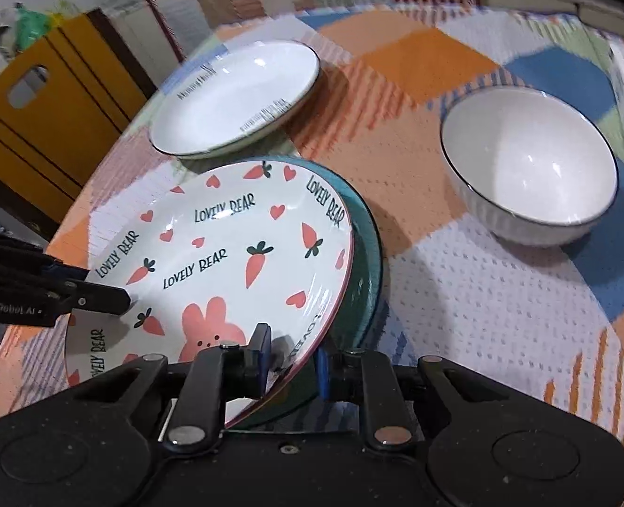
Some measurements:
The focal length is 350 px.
The camera sees the surface at (41,116) at a depth of 45.8 centimetres.
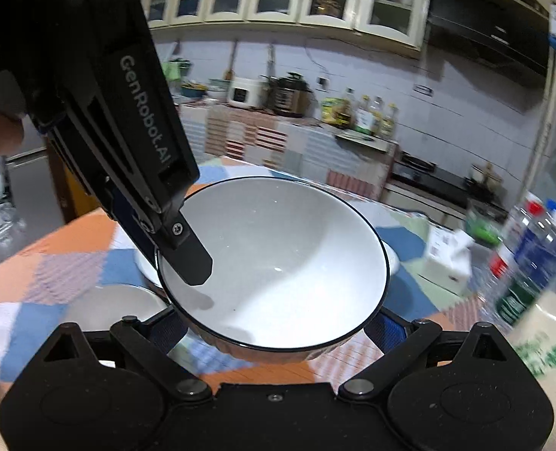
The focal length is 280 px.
The camera sees the surface at (344,165) at a depth of 144.4 centimetres.
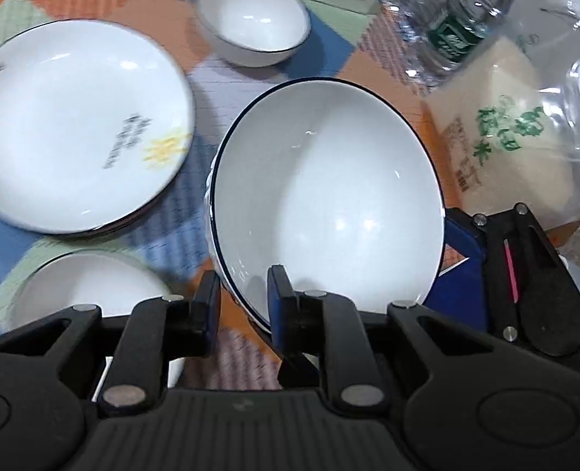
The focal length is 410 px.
The camera sees the large white bowl near (322,196) at a depth of 19.0 centimetres.
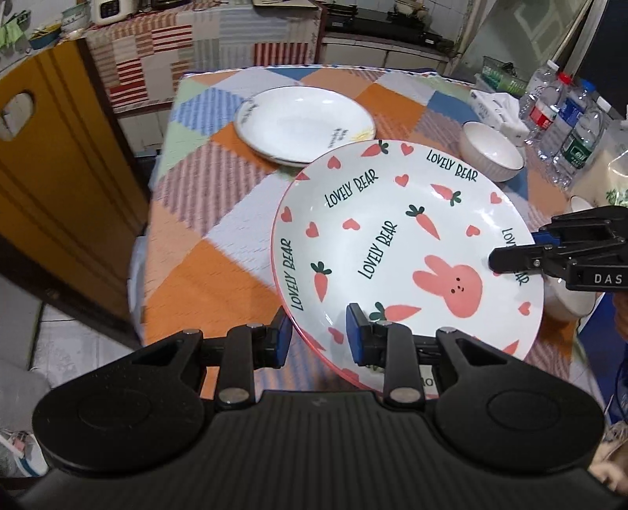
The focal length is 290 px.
The camera sees the surface at (556,200) at a depth of 43.9 centimetres.
